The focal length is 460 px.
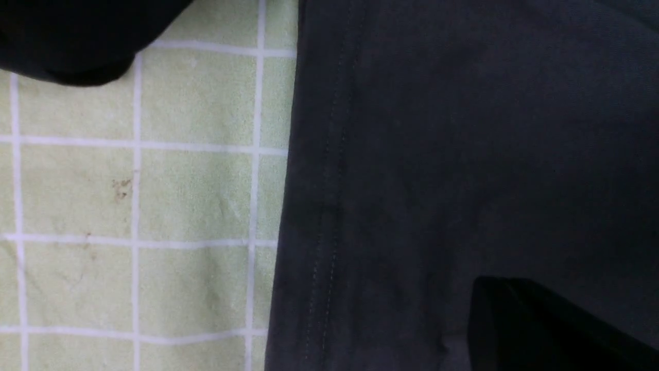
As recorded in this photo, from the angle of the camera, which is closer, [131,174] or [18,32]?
[18,32]

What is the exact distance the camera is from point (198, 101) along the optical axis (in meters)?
0.189

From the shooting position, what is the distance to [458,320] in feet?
0.643

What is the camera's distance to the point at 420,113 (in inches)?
7.57

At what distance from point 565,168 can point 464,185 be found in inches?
1.64

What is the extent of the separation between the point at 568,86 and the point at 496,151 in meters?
0.038

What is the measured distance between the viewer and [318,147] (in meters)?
0.190

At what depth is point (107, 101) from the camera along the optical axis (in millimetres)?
185

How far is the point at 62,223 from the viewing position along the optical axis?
0.190m

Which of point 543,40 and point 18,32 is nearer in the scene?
point 18,32

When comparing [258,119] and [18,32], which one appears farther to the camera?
[258,119]

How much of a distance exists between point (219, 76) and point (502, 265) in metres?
0.141

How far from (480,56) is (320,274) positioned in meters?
0.111

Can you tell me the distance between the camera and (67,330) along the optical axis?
195mm

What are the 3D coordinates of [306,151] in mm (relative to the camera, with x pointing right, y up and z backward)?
(-10, 16, -190)

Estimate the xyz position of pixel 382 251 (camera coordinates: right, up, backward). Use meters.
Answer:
(0.022, -0.025, -0.195)

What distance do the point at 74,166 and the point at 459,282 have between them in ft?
0.540

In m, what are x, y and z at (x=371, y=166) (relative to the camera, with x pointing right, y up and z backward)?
(0.017, 0.010, -0.193)

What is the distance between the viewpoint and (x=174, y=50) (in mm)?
185

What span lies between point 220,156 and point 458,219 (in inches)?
4.07

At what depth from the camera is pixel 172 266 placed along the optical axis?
195 millimetres
